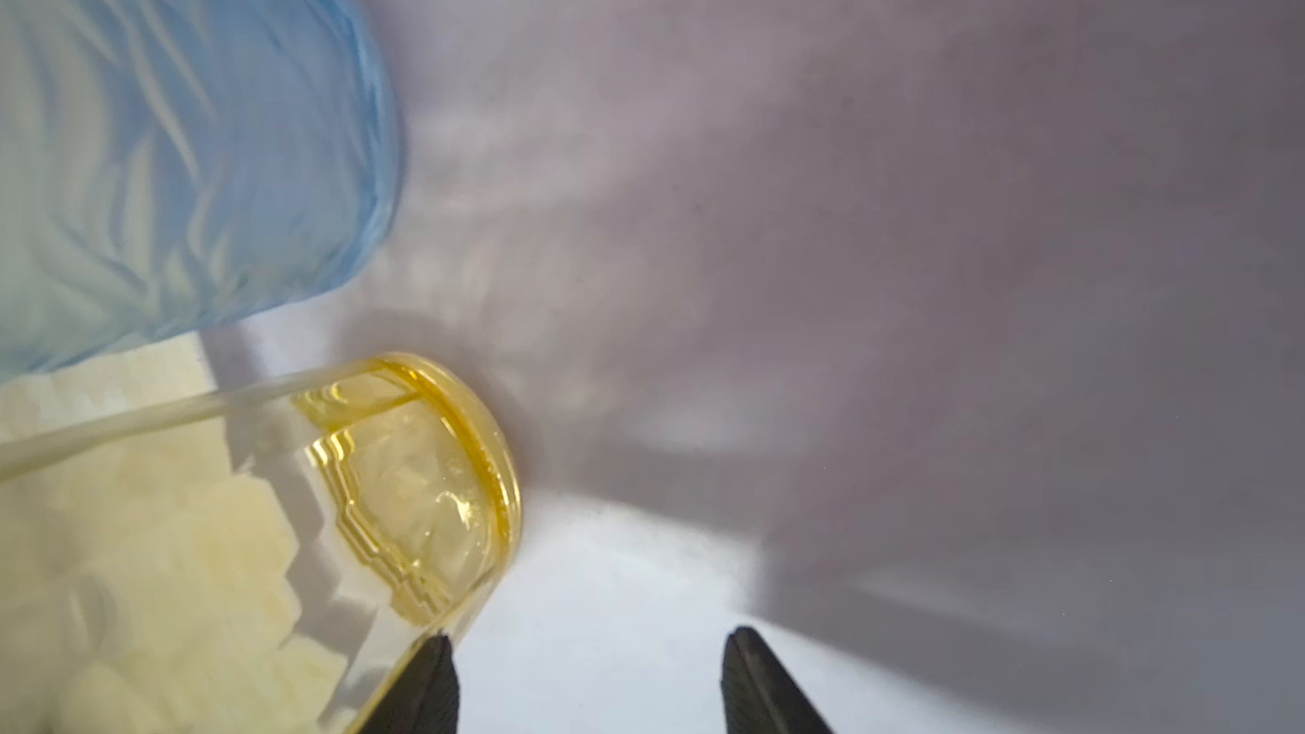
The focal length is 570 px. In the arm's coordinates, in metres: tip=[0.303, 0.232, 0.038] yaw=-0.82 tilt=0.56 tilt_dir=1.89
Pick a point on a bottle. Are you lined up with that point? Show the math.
Bottle: at (103, 151)
Spot straight below the gripper: (638, 580)
Error right in the image ≈ -0.044 m
Error up in the image ≈ 0.076 m
Image right, in the arm's axes = (cos(yaw), sin(yaw)) = (cos(-0.82), sin(-0.82)) = (0.682, -0.731)
Image up, in the arm's axes = (-sin(yaw), cos(yaw)) = (0.731, 0.682)
Move = error right × image right + error up × image up = -0.044 × (0.682, -0.731) + 0.076 × (0.731, 0.682) = (0.026, 0.084) m
Goal = tip + move = (0.303, 0.232) + (0.026, 0.084) = (0.329, 0.316) m
Distance to move = √(0.026² + 0.084²) = 0.088 m
Lined up (within 0.02 m)? 0.088 ≥ 0.02, so no
